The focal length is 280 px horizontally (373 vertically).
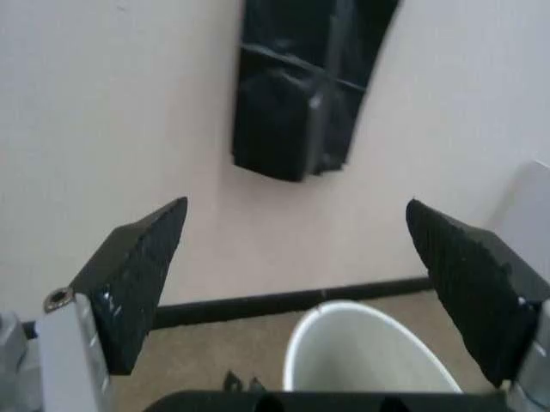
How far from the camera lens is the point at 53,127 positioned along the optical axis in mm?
404

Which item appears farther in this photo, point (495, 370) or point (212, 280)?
point (212, 280)

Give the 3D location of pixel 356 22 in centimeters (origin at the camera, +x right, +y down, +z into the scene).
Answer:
(14.2, -23.9, 48.1)

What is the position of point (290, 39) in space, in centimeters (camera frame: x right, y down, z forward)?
(2.5, -18.9, 41.8)

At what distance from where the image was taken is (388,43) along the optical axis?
56.5 cm

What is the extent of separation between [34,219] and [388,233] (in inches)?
32.76

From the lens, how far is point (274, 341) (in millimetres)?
700

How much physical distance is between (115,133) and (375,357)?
1.656 feet

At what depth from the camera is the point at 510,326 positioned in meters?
0.076

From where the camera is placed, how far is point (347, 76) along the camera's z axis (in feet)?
1.718

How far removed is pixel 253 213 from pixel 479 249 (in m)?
0.536

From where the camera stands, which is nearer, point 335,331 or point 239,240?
point 335,331

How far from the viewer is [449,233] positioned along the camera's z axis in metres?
0.099

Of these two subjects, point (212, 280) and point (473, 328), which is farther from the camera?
point (212, 280)

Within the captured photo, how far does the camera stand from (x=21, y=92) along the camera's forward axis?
374 mm

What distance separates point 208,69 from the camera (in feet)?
1.489

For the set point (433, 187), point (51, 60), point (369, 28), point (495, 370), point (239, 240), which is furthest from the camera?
point (433, 187)

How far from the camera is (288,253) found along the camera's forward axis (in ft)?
2.315

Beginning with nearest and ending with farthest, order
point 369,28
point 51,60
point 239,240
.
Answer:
point 51,60
point 369,28
point 239,240

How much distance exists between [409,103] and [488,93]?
28.8 cm

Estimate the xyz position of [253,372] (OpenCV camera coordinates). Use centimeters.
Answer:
(-4.6, 28.4, 62.8)

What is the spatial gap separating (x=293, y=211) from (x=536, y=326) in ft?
1.913

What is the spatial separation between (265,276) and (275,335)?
0.118 metres
